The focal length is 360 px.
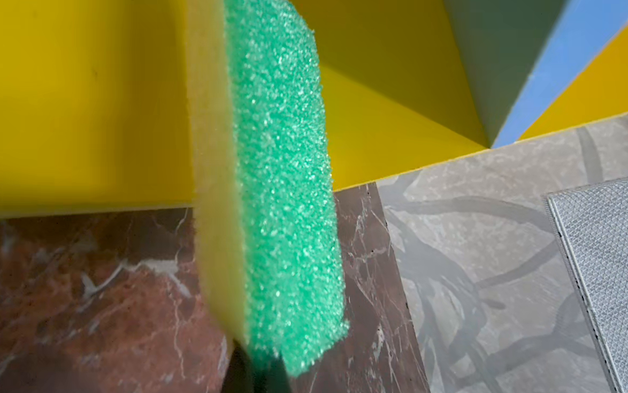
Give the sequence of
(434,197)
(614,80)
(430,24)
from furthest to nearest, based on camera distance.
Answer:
(434,197) → (430,24) → (614,80)

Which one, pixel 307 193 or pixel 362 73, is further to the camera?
pixel 362 73

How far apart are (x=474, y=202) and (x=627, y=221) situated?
6.71 inches

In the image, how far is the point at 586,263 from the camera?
54.6 cm

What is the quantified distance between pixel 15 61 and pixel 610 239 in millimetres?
653

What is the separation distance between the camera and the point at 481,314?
0.617 metres

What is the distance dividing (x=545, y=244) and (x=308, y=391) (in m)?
0.484

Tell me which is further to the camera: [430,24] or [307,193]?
[430,24]

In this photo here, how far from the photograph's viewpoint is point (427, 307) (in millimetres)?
643

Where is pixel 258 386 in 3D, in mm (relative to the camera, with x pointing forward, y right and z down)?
(82, -13, 39)

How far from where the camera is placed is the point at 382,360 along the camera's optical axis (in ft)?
1.306

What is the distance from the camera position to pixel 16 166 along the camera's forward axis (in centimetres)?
8.7

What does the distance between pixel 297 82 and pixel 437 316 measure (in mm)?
587

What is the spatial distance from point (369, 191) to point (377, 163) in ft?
0.903

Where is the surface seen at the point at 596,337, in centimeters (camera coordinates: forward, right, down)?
(55.4, 36.0, 16.7)

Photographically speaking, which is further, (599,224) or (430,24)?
(599,224)

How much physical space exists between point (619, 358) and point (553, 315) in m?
0.073

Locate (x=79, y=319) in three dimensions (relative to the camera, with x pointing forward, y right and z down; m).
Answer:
(0.108, -0.075, 0.037)

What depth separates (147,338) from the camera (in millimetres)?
131

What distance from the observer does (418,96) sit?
0.246 metres

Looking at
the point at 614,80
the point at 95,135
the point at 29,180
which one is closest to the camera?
the point at 29,180

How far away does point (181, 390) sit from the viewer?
0.141m

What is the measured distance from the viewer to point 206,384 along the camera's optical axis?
0.154 meters
